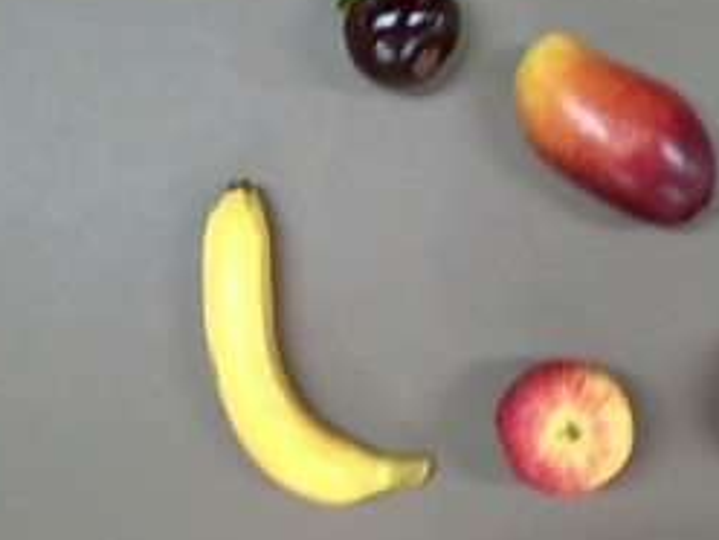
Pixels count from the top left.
Determine whether the apple at (560,416) is narrower than 3.3 cm.
no
the depth at the banana?
61.4 cm
